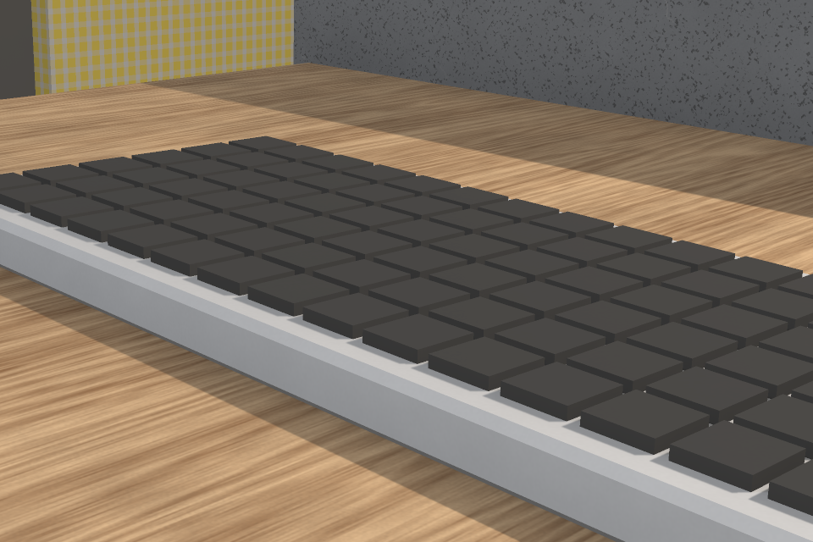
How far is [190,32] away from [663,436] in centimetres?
146.9

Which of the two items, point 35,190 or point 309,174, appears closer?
point 35,190

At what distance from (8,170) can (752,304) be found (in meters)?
0.29

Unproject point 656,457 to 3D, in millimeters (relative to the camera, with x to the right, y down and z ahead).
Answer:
(42, 31, 234)

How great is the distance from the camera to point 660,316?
30.0 centimetres

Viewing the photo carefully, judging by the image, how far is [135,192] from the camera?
39.2cm

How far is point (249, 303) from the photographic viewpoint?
308 mm

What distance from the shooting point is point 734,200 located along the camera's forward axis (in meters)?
0.48

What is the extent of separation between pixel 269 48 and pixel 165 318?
1.45 m

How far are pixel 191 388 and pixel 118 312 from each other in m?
0.05

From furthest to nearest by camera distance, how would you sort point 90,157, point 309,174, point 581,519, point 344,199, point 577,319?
point 90,157 → point 309,174 → point 344,199 → point 577,319 → point 581,519

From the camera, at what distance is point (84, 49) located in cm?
153.6

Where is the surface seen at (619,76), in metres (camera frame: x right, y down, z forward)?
(0.096, -0.088, 0.631)

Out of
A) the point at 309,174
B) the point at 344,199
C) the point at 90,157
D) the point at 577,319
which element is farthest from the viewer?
the point at 90,157

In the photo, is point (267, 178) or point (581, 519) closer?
point (581, 519)

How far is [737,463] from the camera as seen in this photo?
225 millimetres

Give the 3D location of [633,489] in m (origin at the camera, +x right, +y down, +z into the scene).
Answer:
(0.037, 0.036, 0.227)

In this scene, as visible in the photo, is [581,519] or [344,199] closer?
[581,519]

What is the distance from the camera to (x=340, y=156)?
44.7cm

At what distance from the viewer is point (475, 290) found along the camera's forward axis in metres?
0.31

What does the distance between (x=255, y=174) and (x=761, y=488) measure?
0.23 metres

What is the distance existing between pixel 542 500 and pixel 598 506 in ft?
0.04

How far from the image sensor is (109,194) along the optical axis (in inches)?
15.32
